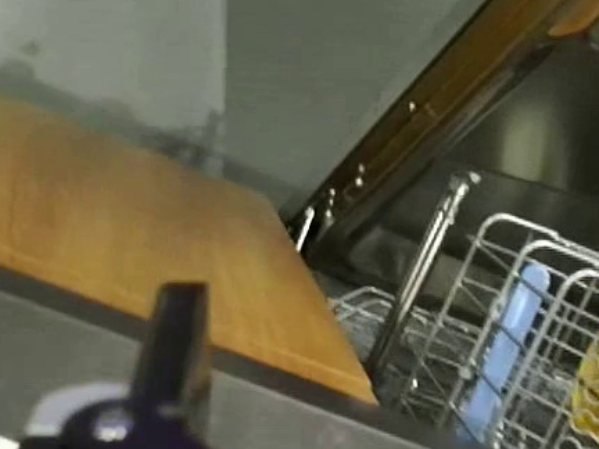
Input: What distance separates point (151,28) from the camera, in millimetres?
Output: approximately 1265 millimetres
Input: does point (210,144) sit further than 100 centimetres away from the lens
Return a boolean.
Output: true
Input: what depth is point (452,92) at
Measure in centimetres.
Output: approximately 81.4 centimetres
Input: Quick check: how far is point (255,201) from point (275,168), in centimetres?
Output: approximately 21.1 centimetres
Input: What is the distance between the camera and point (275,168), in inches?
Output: approximately 51.6 inches
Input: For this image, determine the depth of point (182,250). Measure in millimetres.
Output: approximately 750 millimetres
